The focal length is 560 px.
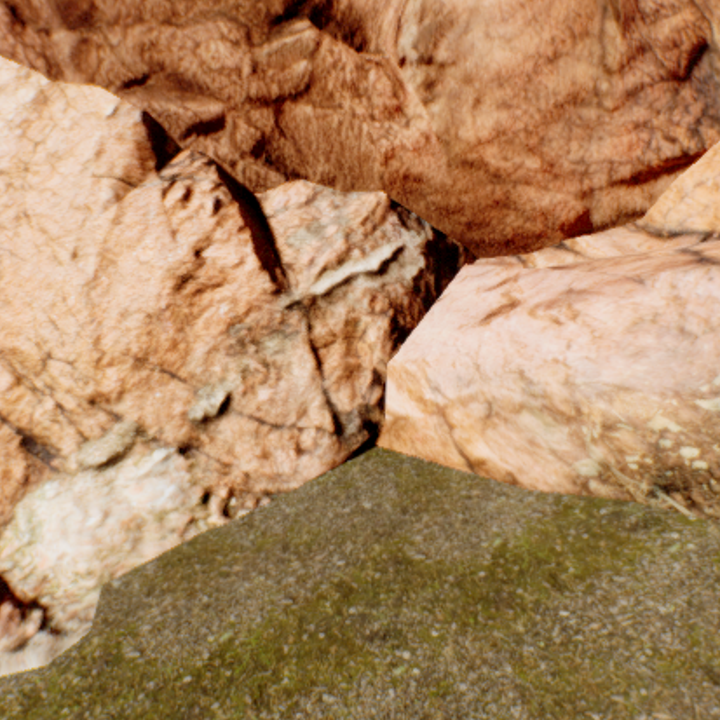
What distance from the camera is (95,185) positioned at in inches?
331

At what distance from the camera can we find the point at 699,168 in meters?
8.93

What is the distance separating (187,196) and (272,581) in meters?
5.72

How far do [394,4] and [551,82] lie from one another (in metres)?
2.68

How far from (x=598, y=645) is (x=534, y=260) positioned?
654 cm

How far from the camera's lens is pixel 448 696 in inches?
197

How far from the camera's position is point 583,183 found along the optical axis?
9.12 meters

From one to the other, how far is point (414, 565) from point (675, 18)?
30.3 ft

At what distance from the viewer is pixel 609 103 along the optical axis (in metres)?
8.32

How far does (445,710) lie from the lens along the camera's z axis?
489cm

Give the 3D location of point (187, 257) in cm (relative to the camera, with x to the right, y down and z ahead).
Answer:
(-253, -156, 817)

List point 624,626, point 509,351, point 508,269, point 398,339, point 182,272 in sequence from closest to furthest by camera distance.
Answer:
point 624,626 < point 509,351 < point 182,272 < point 398,339 < point 508,269

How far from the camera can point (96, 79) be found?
29.5ft

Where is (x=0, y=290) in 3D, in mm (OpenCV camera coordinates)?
(-5257, -1072, 8272)

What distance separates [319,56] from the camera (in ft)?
26.9

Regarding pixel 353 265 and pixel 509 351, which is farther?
pixel 353 265

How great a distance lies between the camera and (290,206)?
30.7 feet

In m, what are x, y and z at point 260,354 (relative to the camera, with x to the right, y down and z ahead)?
(-1.40, -0.12, 8.00)

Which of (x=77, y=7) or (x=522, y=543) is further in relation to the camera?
(x=77, y=7)

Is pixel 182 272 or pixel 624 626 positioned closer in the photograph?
pixel 624 626

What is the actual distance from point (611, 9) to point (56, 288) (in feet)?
29.8

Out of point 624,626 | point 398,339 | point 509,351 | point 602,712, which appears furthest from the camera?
point 398,339

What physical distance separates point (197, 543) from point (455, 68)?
7.53 metres
